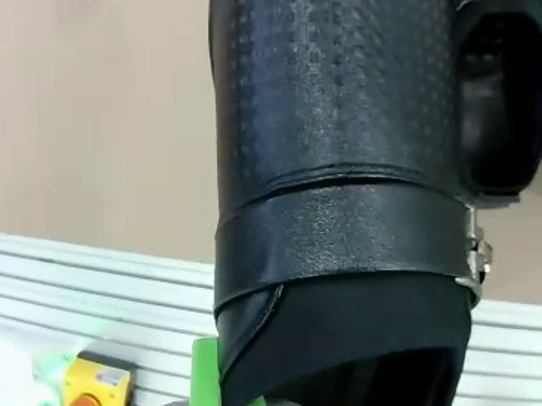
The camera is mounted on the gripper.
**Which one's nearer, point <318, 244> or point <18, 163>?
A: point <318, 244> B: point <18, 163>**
A

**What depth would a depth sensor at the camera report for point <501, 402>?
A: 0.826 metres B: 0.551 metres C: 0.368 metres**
B

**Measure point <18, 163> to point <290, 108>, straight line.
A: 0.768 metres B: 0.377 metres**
B

